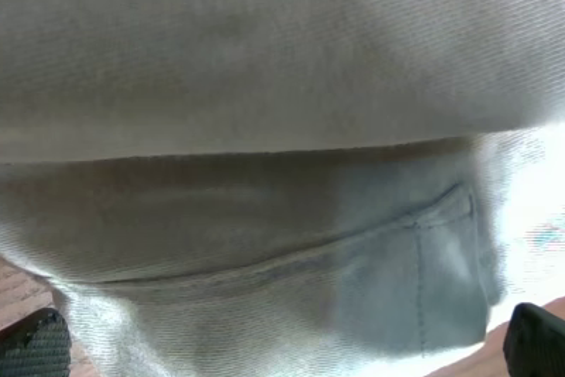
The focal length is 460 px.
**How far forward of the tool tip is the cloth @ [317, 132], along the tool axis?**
about 2.7 centimeters

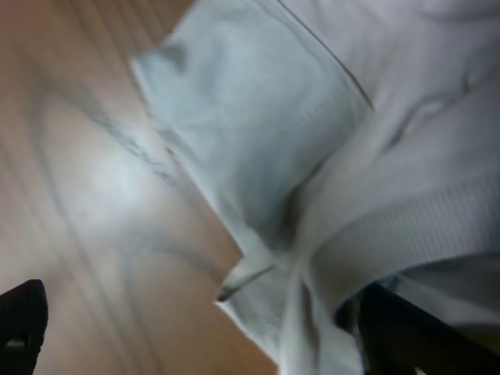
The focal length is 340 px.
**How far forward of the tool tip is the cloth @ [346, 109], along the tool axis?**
about 6.3 centimeters

